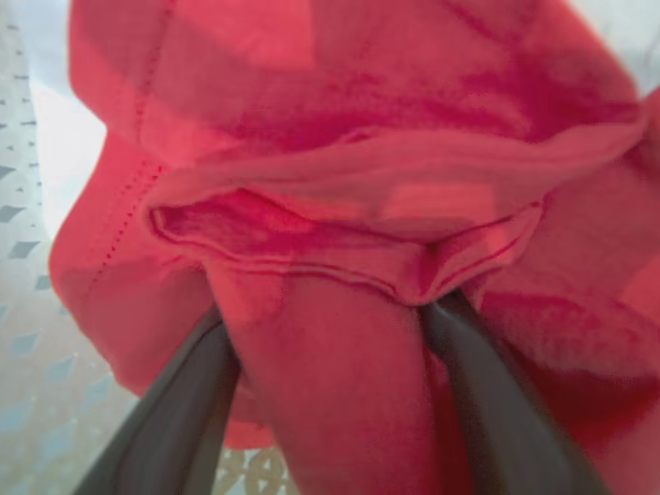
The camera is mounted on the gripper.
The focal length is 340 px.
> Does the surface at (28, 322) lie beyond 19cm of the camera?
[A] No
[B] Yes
[A]
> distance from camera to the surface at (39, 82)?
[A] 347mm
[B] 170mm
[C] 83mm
[C]
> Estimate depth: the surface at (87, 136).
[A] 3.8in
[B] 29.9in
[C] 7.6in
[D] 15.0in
[A]
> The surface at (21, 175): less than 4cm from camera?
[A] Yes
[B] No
[B]
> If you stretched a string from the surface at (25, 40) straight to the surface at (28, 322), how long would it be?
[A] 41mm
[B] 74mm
[B]
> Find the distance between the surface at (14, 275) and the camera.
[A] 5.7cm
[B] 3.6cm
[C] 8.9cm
[C]
